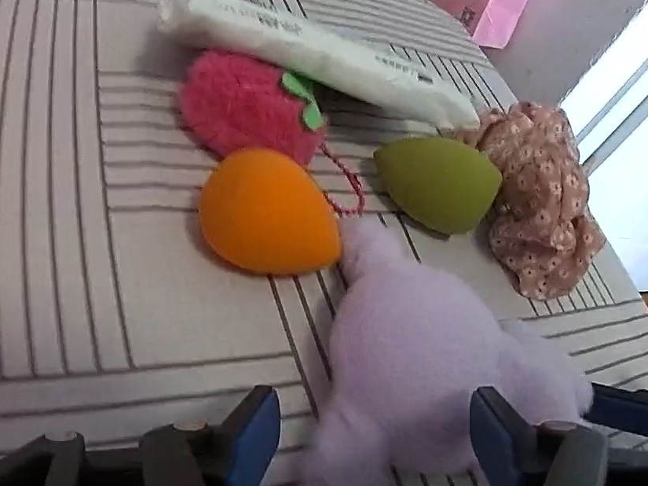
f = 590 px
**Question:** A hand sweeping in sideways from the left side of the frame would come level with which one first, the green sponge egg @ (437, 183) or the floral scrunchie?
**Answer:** the green sponge egg

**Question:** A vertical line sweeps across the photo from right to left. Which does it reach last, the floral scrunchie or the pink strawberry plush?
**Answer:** the pink strawberry plush

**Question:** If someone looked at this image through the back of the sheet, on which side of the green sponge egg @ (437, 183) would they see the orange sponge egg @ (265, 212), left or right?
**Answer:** right

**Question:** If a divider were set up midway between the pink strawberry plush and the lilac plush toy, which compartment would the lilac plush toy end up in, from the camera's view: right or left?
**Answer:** right

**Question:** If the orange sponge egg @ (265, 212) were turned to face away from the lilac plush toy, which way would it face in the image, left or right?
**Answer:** left

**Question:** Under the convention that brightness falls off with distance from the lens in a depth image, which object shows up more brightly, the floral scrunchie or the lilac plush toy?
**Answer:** the lilac plush toy

